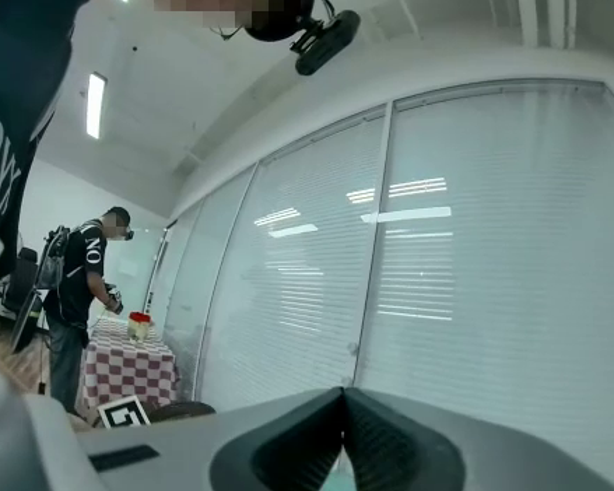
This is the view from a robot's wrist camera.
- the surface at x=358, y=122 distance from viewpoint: 105 cm
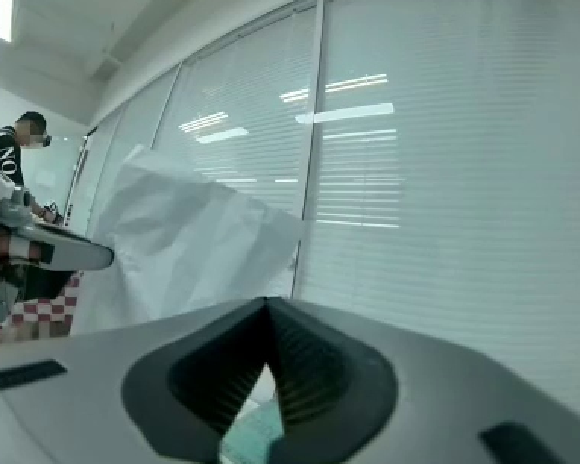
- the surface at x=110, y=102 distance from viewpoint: 220 cm
